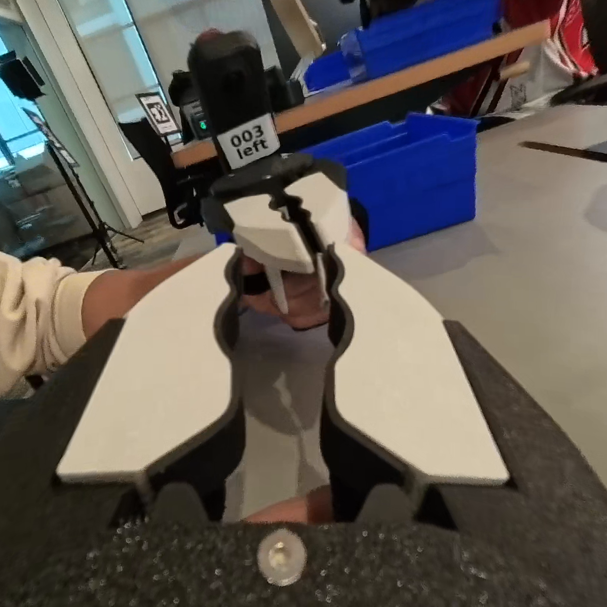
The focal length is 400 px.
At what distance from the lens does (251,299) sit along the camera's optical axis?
30.5cm

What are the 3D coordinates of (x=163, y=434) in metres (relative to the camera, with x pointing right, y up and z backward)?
(-0.024, -0.022, -0.068)

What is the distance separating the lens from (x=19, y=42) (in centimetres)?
393.1

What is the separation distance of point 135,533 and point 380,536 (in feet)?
0.102

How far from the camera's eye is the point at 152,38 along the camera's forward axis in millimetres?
4319

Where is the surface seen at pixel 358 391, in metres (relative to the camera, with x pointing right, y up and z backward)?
(0.010, -0.016, -0.077)

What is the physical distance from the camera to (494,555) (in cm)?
5.3

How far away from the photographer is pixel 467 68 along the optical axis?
0.770m

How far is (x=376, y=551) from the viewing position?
0.052 metres

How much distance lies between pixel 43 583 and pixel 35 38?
5.462m

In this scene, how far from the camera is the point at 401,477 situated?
0.066 metres

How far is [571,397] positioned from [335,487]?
0.441ft

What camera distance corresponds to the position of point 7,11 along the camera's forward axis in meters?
3.639

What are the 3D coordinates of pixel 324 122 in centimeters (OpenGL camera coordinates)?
(4.2, 36.5, -78.7)

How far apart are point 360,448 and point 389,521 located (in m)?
0.013

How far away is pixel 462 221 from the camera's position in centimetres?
44.9
